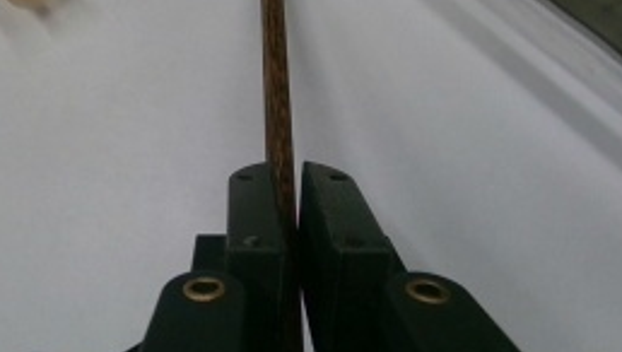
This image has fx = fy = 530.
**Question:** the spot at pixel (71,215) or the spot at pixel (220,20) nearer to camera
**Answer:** the spot at pixel (71,215)

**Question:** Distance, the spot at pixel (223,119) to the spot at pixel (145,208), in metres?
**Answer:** 0.038 metres

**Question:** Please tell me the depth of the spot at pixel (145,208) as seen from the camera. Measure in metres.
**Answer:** 0.151 metres

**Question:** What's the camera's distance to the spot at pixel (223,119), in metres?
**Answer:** 0.166 metres

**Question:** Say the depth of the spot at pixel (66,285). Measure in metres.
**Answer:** 0.139 metres

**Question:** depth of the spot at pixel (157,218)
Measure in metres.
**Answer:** 0.150 metres

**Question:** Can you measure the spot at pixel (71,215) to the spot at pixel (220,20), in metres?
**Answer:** 0.087 metres

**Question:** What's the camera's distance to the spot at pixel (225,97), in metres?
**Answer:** 0.170 metres

